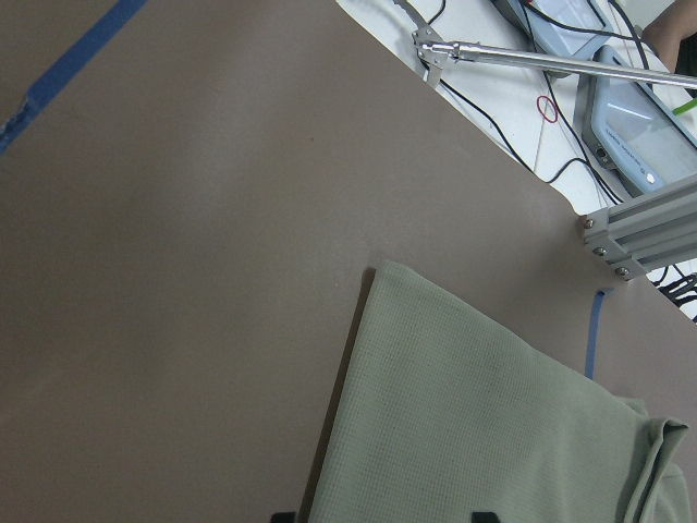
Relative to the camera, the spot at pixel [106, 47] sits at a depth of 255 mm.
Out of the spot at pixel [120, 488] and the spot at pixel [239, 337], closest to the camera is the spot at pixel [120, 488].
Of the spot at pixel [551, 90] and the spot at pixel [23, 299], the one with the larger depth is the spot at pixel [551, 90].
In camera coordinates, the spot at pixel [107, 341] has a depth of 215 mm.
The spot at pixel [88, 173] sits 232 mm from the camera.
